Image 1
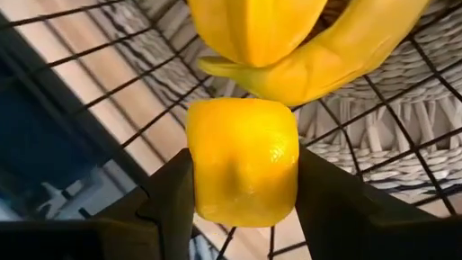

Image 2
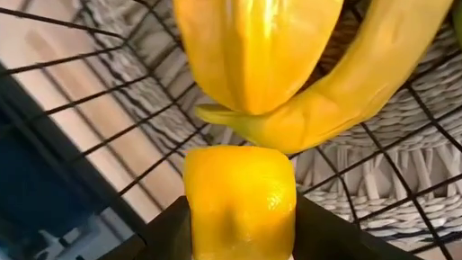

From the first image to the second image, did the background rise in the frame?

no

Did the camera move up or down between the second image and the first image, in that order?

down

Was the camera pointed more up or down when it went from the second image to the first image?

down

